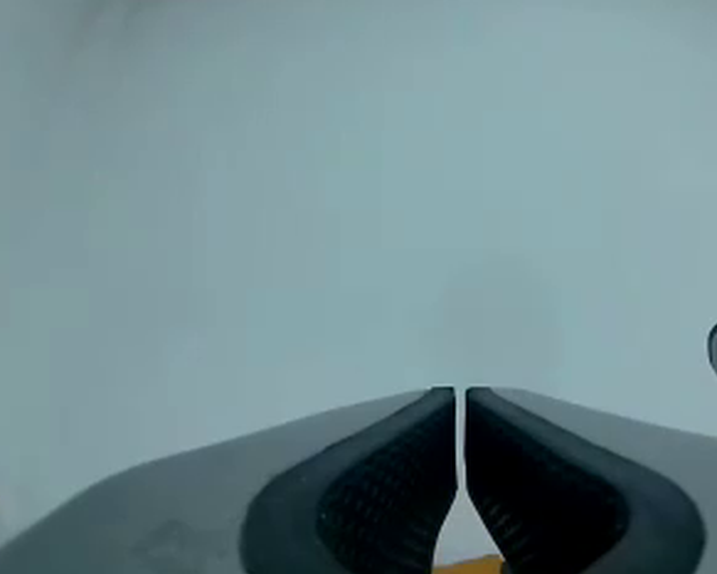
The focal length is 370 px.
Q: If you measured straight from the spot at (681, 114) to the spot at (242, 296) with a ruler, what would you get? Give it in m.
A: 1.154 m
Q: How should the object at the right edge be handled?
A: Bring it fully into view first, since too little of it shows to choose a safe grip.
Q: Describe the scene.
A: Two dark, textured gripper fingers point into view from the bottom, nearly touching at their tips. Behind them is a plain, pale blue-grey surface with a faint shadow. A bit of something orange shows at the bottom edge, and a small dark-rimmed object is cut off at the right edge.
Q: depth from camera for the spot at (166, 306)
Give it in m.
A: 0.848 m
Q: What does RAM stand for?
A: Random access memory
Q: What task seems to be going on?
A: Unclear; no task is evident
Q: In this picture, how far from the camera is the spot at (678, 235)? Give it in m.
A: 0.629 m
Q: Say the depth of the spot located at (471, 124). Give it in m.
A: 0.761 m
